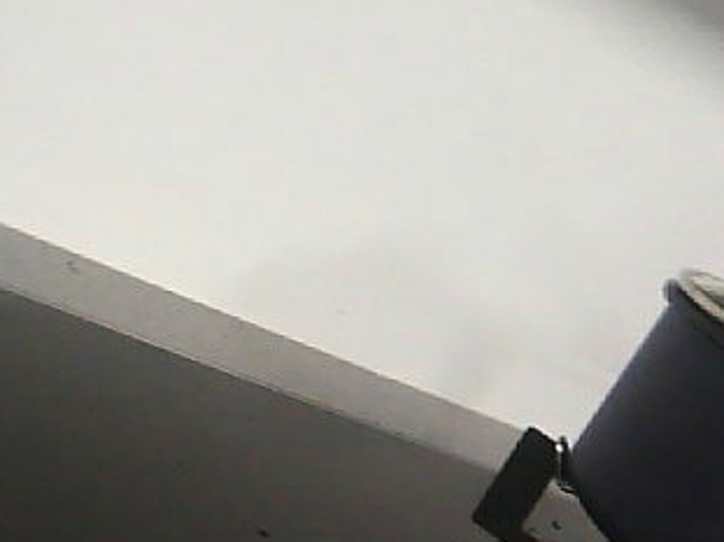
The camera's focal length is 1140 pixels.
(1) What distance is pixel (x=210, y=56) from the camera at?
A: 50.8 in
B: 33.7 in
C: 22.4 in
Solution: C: 22.4 in
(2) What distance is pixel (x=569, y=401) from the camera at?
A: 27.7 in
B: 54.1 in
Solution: A: 27.7 in
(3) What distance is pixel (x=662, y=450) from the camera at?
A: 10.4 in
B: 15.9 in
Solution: B: 15.9 in
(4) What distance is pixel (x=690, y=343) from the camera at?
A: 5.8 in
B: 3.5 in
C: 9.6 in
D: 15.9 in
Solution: D: 15.9 in
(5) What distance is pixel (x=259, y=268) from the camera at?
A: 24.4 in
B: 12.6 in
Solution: A: 24.4 in
